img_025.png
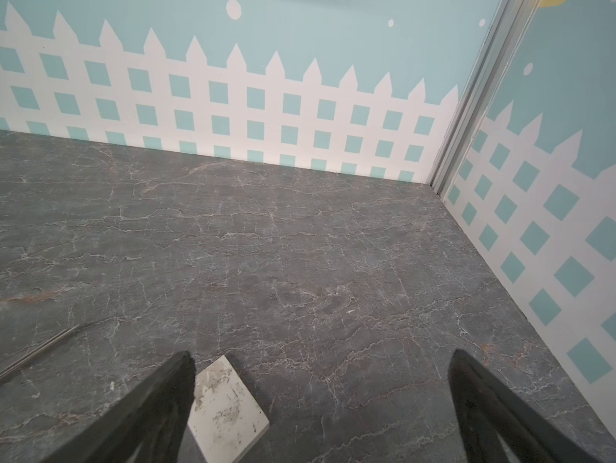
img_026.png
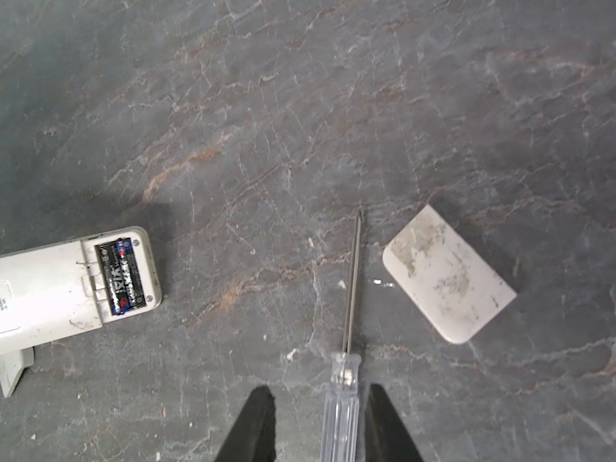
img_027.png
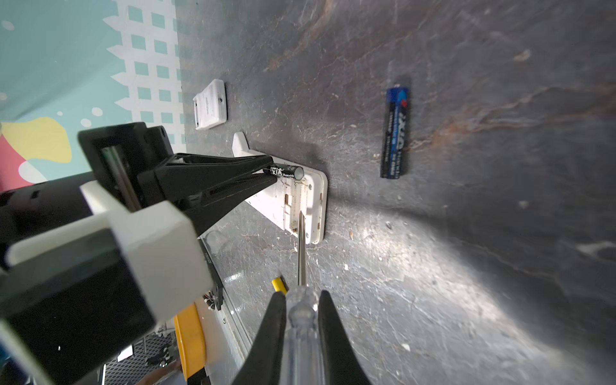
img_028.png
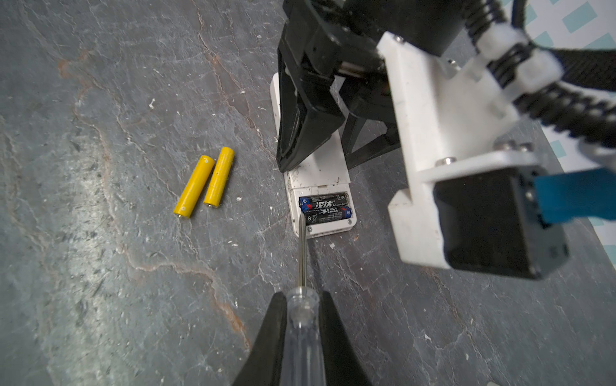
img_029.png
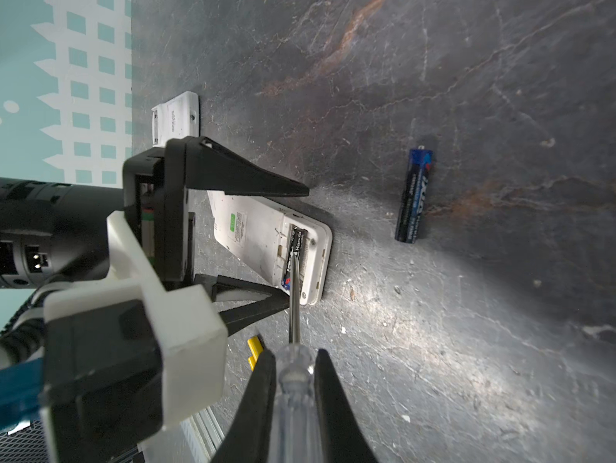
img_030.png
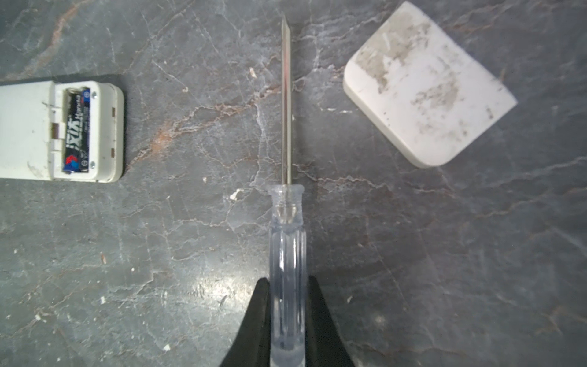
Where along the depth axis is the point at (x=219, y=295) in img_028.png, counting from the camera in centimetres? Roughly 14.3 centimeters from the viewpoint.
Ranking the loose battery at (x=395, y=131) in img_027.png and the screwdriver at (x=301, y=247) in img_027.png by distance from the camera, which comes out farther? The screwdriver.
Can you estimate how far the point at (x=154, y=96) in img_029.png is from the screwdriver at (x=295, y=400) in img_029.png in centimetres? Roughly 50.6 centimeters in a straight line.
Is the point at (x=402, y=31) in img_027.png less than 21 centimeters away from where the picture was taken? yes
